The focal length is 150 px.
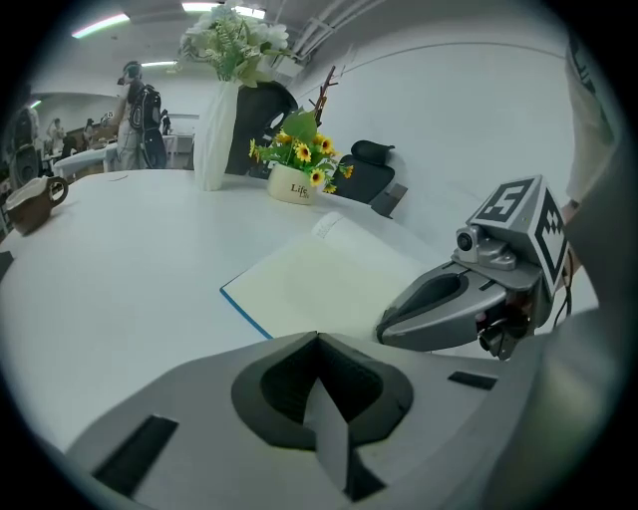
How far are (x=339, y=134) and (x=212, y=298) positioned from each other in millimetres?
1849

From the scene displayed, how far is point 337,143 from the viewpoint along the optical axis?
140.3 cm

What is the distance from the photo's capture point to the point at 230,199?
0.833 ft

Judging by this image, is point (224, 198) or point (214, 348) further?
point (224, 198)

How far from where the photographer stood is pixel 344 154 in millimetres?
1307

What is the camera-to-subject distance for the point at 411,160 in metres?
0.753

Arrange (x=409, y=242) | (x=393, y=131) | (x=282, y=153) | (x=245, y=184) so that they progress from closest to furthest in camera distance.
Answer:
(x=282, y=153) < (x=245, y=184) < (x=409, y=242) < (x=393, y=131)

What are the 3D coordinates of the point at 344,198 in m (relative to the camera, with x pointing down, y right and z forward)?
(-0.237, 0.117, 0.630)

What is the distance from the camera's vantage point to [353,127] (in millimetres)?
1183

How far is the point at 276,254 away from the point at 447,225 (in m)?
0.828

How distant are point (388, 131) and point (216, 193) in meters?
1.221

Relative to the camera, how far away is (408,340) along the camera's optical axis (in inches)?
3.60

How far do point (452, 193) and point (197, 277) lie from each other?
96.1cm

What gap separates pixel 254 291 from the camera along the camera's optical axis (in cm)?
12.6

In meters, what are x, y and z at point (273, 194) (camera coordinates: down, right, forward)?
(-0.134, -0.101, 0.326)

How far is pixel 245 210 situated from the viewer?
0.782 feet

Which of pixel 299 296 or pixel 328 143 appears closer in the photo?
pixel 299 296
